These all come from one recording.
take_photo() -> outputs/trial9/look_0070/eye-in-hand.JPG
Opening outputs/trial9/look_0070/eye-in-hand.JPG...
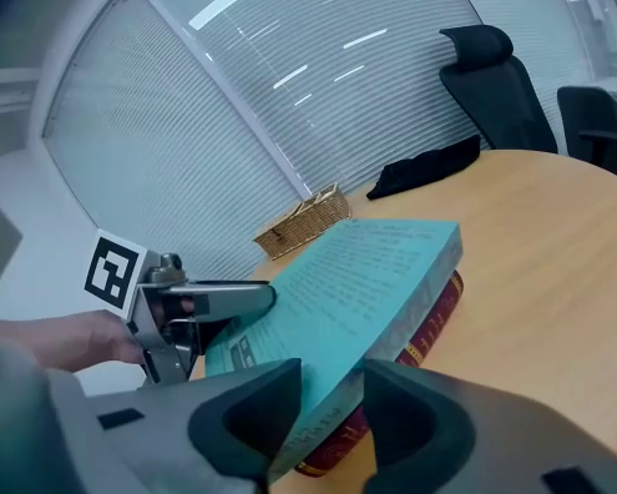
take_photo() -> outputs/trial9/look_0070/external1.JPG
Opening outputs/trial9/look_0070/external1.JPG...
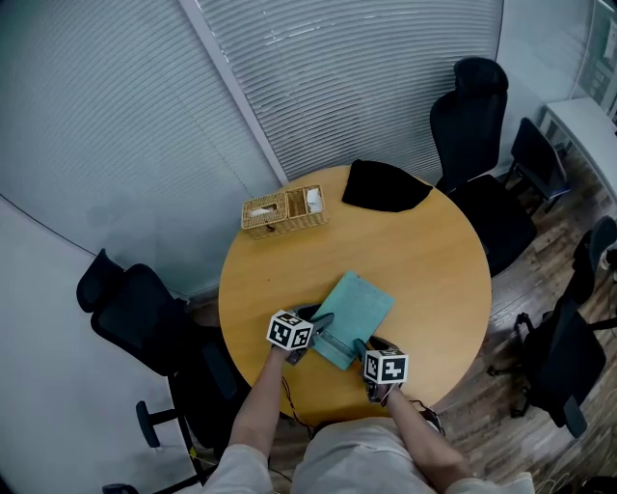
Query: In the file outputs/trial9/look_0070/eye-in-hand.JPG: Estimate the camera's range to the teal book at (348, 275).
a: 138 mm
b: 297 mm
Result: a
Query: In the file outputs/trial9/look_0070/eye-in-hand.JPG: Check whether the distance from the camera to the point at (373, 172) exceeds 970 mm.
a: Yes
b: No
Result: b
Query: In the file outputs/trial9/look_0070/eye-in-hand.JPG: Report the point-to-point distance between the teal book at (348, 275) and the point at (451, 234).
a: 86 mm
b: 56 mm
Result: a
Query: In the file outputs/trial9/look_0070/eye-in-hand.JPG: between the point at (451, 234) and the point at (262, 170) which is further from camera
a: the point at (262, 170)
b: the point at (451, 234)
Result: a
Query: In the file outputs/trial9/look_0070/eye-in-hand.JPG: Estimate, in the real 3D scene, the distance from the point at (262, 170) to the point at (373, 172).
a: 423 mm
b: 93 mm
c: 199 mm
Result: a
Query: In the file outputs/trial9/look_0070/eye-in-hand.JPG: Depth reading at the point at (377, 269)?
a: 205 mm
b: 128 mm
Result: b
